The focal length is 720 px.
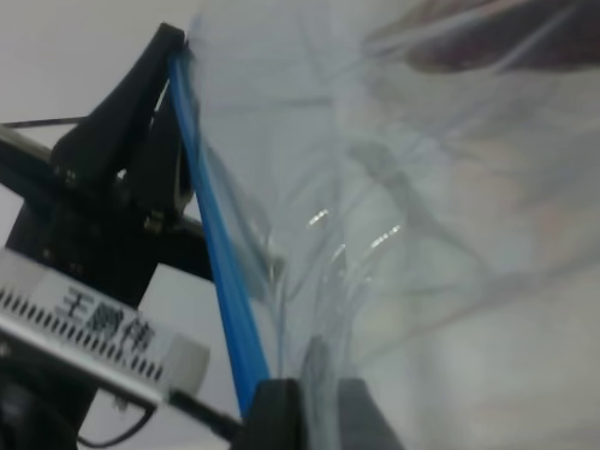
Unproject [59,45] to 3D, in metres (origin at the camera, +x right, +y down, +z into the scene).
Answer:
(-0.205, -0.153, 0.624)

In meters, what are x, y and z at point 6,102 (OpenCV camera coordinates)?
(-0.253, -0.105, 0.629)

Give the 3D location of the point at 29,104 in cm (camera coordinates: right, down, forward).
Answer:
(-23.4, -10.4, 63.1)

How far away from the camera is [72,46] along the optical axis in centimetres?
62.5

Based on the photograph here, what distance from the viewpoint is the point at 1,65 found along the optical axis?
62.3 centimetres

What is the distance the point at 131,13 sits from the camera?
625 mm

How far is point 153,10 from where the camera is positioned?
2.053 ft

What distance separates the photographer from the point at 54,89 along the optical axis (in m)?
0.631

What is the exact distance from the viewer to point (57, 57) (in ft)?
2.053

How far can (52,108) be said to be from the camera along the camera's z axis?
634 millimetres

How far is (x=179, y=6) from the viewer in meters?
0.627

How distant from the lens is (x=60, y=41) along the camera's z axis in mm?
624
